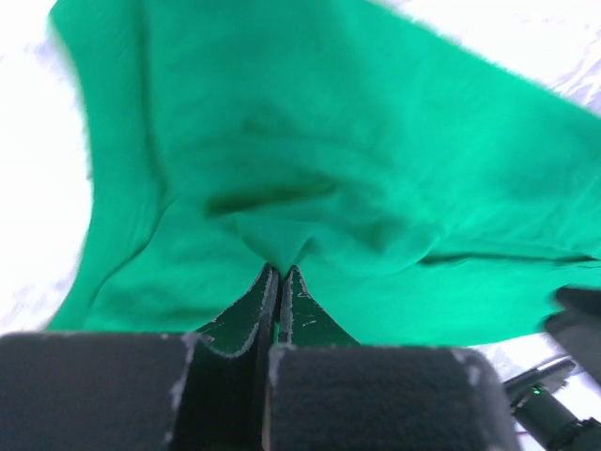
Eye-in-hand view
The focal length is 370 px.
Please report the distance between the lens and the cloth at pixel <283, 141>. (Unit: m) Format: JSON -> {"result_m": 0.186}
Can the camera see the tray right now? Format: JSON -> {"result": false}
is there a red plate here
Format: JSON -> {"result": false}
